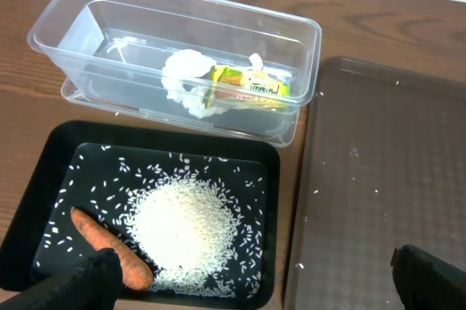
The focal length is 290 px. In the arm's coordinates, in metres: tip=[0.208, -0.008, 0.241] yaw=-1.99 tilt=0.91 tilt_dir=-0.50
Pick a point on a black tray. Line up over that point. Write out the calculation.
Black tray: pixel (21, 221)
Where the gripper would land: (228, 286)
Gap right in the picture ~ -0.223 m
Gap up in the picture ~ 0.058 m
Picture right, in the arm's axes = (cos(yaw), sin(yaw)) = (cos(-1.99), sin(-1.99)) = (-0.407, -0.913)
Picture up, in the arm's axes = (-sin(yaw), cos(yaw)) = (0.913, -0.407)
Move = gap right * picture right + gap up * picture up = -0.223 * (-0.407, -0.913) + 0.058 * (0.913, -0.407) = (0.144, 0.180) m
New position = tip + move = (0.208, -0.008) + (0.144, 0.180) = (0.352, 0.172) m
Length of the move = sqrt(0.144**2 + 0.180**2) = 0.231 m
Already lined up (within 0.02 m)? 0.231 >= 0.02, so no
